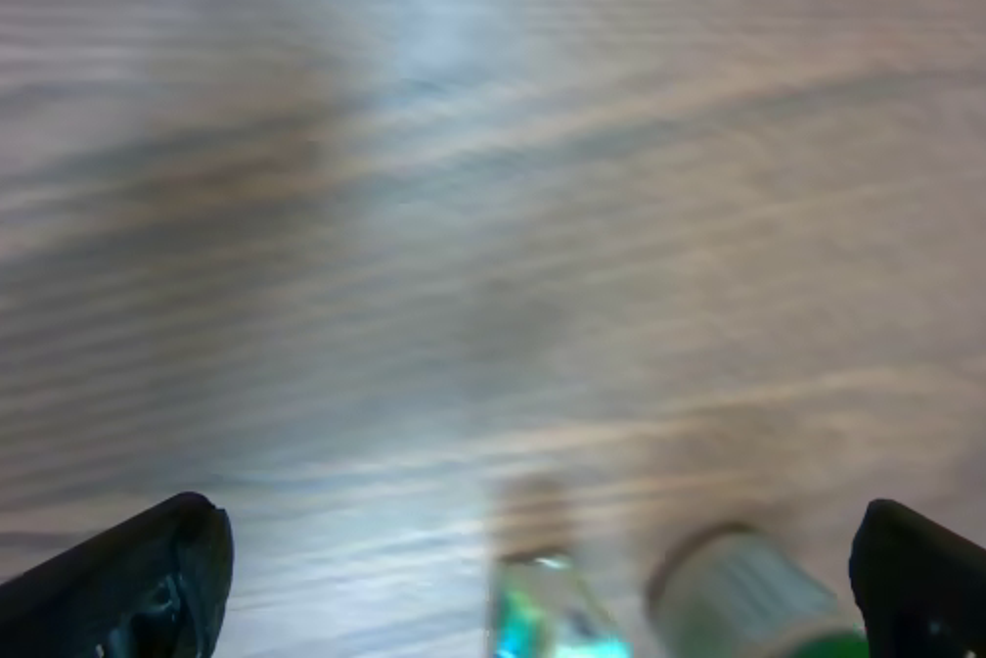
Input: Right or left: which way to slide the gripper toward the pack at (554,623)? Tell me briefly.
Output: Right, no doubt.
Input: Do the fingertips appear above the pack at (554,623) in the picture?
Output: Yes.
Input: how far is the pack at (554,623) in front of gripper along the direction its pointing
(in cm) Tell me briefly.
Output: Approx. 7.3 cm.
